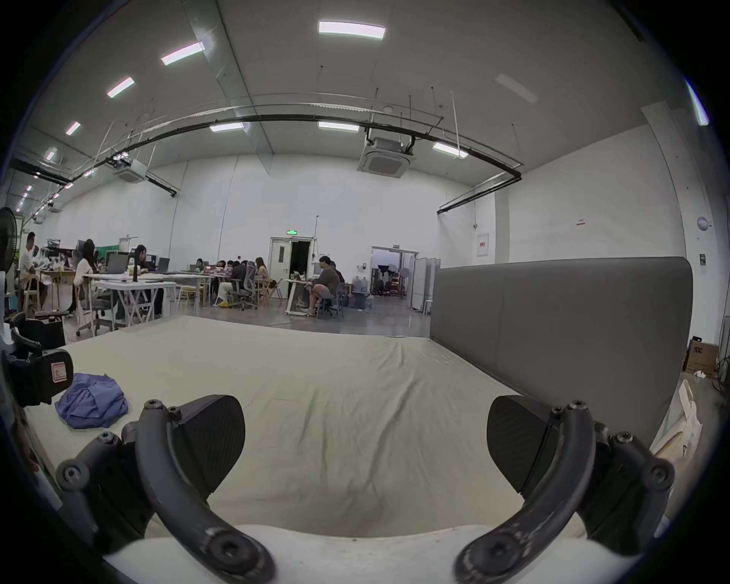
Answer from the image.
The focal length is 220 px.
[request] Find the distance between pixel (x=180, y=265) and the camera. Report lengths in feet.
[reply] 20.0 ft
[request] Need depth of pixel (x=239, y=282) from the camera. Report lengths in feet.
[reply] 13.9 ft
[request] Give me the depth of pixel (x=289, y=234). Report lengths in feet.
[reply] 22.5 ft
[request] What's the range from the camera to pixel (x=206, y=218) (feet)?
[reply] 20.2 ft
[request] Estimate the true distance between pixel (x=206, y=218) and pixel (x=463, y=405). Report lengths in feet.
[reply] 28.7 ft
